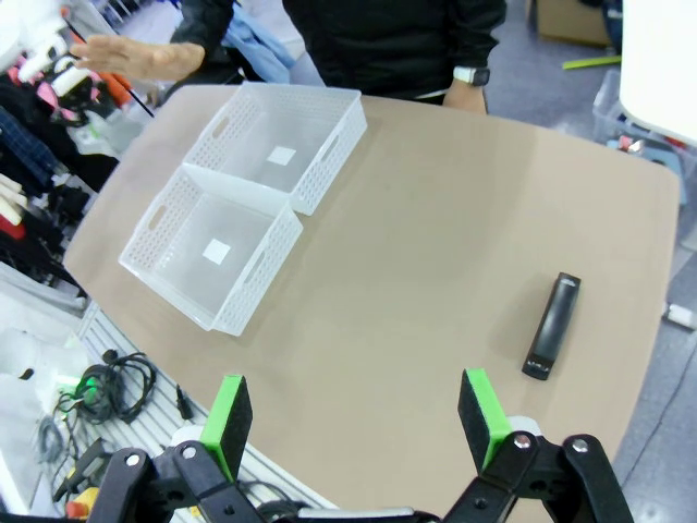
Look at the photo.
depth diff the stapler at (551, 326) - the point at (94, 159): -125.9cm.
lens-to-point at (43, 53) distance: 42.5cm.
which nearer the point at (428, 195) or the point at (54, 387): The point at (428, 195).
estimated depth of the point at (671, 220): 40.5cm.
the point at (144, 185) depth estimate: 83.4cm.
